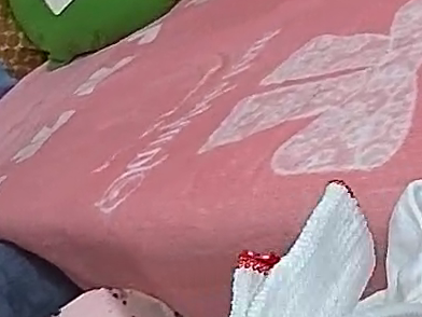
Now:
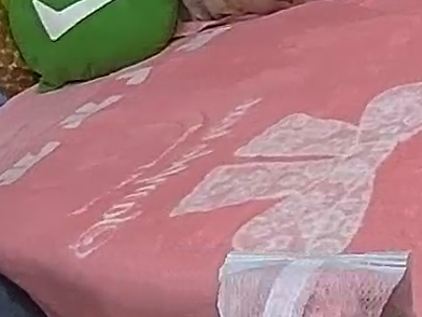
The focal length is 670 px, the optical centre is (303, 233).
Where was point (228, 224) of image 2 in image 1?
[264, 148]
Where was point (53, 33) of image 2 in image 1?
[56, 8]
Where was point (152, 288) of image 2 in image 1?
[188, 230]
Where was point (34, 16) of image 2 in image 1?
out of view
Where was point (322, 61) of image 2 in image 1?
out of view
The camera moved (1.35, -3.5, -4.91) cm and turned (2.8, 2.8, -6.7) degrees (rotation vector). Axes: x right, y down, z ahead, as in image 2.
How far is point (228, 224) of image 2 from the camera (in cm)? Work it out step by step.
Match in image 1: (264, 148)
Lens distortion: small
With the camera's turn undone = (264, 148) rotated by (-2.8, -2.8, 6.7) degrees = (240, 175)
Shift in y = 175 - 224 = -49 px
Pixels from centre = 175 - 233 = -58 px
Depth = (focal length * move down - pixels from centre * move ahead) / shift = (670 * (-3.5) - (-58) * (-4.91)) / (-49) = (-2345 - 284.78) / (-49) = -2629.78 / (-49) = 53.7 cm
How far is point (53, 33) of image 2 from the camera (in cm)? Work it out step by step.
Match in image 1: (56, 8)
Lens distortion: too large to triangulate
Depth by eye: about 121.9 cm
